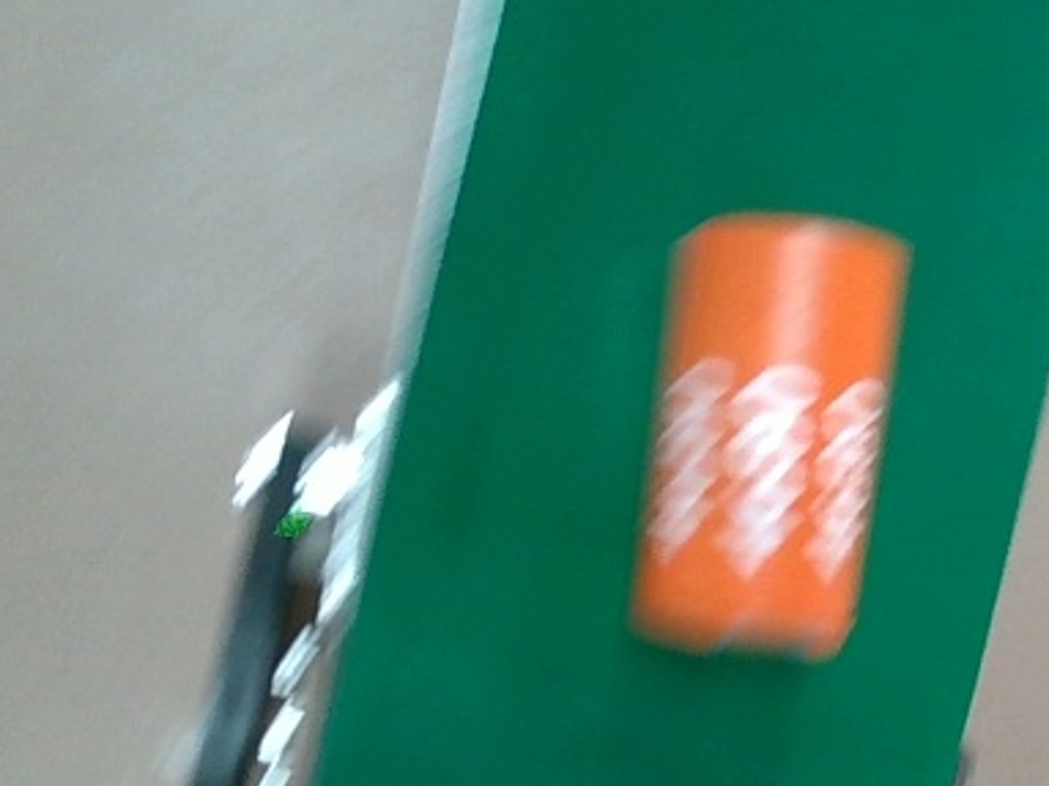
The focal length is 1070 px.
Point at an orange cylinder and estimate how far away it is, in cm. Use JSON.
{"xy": [787, 308], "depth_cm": 22.1}
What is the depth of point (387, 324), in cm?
28.8
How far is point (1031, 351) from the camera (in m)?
0.251
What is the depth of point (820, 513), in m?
0.226
